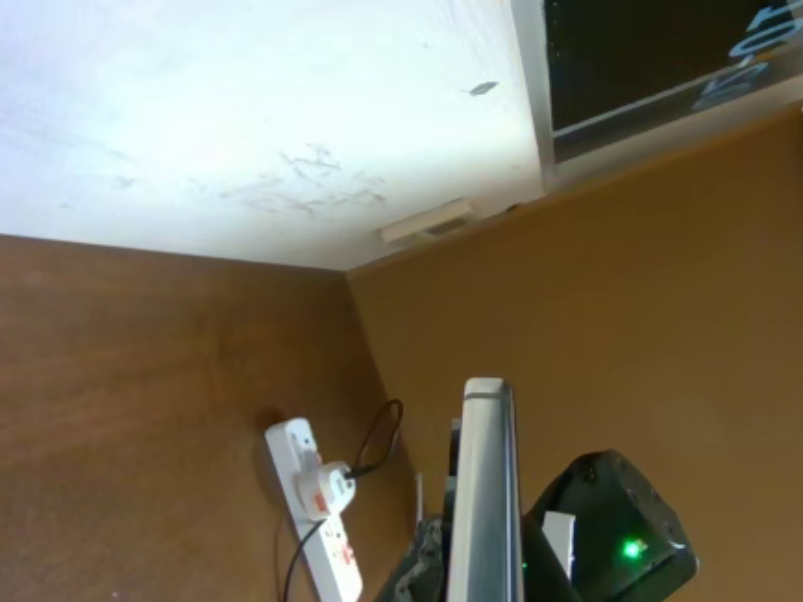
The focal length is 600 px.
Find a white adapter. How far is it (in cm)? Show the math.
Pixel: (315, 484)
Opposite edges: (295, 418), (356, 599)
Apparent span = sqrt((356 - 295)^2 + (599 - 418)^2) = 191 px
Real span: about 20.5 cm
Distance from the camera = focal length * real span / apparent span = 600 * 20.5 / 191 = 64.4 cm
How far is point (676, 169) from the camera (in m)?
0.933
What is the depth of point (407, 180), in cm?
58.8
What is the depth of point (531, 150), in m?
0.629
